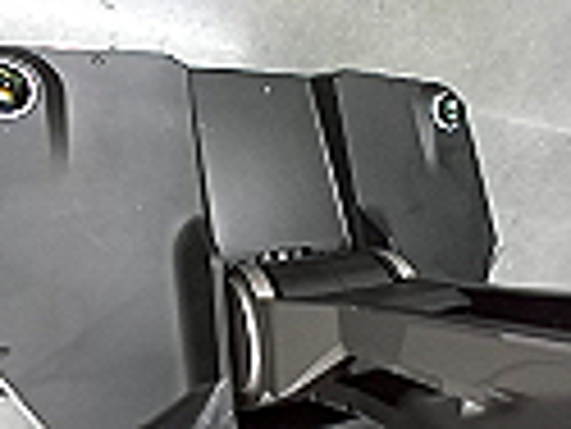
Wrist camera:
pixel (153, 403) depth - 37.2 centimeters
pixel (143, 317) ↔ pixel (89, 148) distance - 17.3 centimeters
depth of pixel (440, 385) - 21.6 centimeters
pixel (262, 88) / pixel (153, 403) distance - 39.4 centimeters
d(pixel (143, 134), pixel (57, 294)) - 17.5 centimeters
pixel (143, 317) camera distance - 38.6 centimeters
